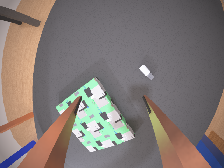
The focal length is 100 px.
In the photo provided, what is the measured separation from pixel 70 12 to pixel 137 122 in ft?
1.338

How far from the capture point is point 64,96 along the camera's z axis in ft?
0.908

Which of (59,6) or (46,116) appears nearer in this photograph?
(59,6)

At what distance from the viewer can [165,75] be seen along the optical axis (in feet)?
0.708

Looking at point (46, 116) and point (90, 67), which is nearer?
point (90, 67)

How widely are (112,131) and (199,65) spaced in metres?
0.316

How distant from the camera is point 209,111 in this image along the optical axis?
19.4 centimetres

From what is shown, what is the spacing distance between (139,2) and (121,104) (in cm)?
29.9

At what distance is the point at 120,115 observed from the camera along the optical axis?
23.5cm

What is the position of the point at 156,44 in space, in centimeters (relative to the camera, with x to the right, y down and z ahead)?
(11.2, -10.0, 20.9)

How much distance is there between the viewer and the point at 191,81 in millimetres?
202

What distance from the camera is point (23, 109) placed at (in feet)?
5.506

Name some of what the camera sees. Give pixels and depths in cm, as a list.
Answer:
- box [97,118]: 24.2 cm
- plug [146,72]: 21.2 cm

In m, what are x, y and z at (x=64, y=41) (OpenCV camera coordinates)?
(-0.147, -0.134, 0.252)

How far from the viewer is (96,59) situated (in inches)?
9.53

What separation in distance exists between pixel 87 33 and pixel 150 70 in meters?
0.201

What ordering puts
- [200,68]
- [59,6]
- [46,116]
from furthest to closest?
[46,116] > [59,6] > [200,68]

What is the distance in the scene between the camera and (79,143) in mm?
297
